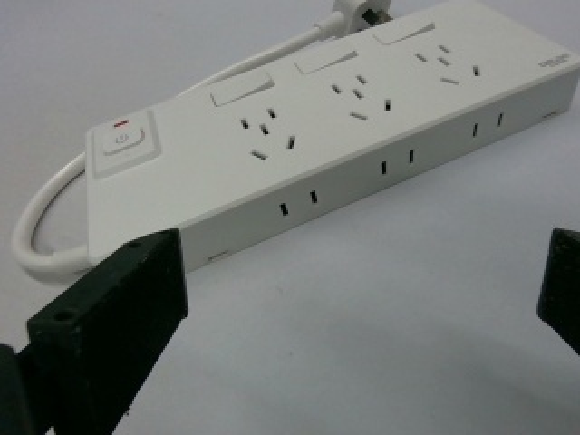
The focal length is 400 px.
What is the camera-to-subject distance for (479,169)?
0.160 metres

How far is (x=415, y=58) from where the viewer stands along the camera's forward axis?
6.96 inches

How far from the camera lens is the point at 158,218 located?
14.7 centimetres

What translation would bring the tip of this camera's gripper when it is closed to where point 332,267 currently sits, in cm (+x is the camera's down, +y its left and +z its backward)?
(1.2, 0.3, -3.4)

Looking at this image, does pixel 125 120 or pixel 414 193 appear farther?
pixel 125 120

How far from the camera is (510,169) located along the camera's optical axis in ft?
0.512

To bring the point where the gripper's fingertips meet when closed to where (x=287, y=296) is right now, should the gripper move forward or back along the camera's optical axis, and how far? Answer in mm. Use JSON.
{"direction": "forward", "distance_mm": 31}

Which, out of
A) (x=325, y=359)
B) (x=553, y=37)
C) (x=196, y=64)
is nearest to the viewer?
(x=325, y=359)

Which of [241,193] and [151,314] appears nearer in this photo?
[151,314]

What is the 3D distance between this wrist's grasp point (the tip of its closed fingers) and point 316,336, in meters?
0.039

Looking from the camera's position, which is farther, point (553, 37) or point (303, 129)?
point (553, 37)

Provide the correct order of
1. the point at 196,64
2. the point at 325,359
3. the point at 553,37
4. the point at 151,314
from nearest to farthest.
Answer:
the point at 151,314 < the point at 325,359 < the point at 553,37 < the point at 196,64

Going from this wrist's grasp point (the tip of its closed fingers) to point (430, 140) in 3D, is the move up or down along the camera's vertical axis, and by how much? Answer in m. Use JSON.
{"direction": "up", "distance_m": 0.037}

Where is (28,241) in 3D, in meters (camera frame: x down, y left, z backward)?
(0.011, 0.114, -0.183)

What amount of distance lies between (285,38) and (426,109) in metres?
0.145

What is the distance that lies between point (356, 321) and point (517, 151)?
104mm

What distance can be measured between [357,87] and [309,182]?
55 mm

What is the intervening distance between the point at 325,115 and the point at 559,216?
0.324ft

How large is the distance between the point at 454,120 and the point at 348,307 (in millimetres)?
84

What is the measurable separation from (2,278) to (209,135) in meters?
0.107

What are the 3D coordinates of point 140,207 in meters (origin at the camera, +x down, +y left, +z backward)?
(-0.004, 0.055, -0.152)

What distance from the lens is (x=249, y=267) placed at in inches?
6.05

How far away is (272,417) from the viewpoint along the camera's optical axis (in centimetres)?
11.7

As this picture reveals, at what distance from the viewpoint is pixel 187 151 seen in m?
0.167

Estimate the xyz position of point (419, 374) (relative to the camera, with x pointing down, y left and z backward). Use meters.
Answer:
(0.047, -0.039, -0.115)

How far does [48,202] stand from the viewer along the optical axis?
20.1 centimetres

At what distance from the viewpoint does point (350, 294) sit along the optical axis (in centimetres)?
13.7
